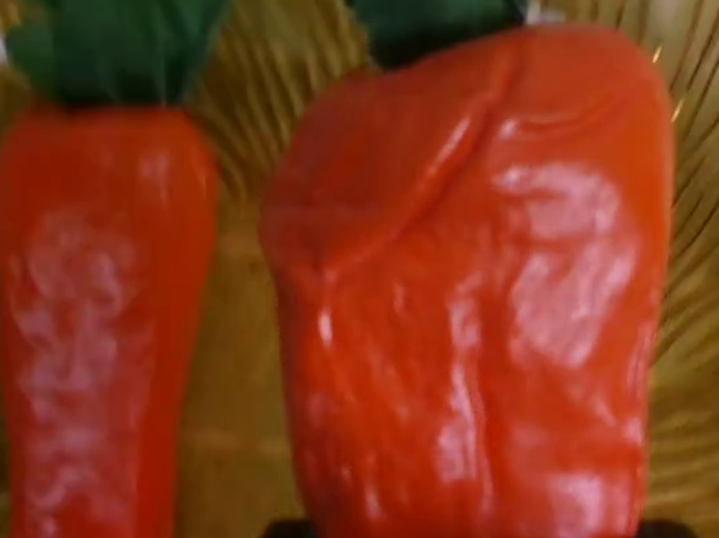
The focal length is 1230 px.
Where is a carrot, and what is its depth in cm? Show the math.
Pixel: (471, 190)
Endpoints: (277, 291), (668, 234)
Size in the image = sqrt((668 - 277)^2 + (291 - 234)^2) = 395 px
Real size ≈ 3.3 cm
Depth = focal length * real size / size in the image = 1230 * 3.3 / 395 = 10.3 cm
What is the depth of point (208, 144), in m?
0.19
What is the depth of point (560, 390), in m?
0.10
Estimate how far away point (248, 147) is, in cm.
20.8
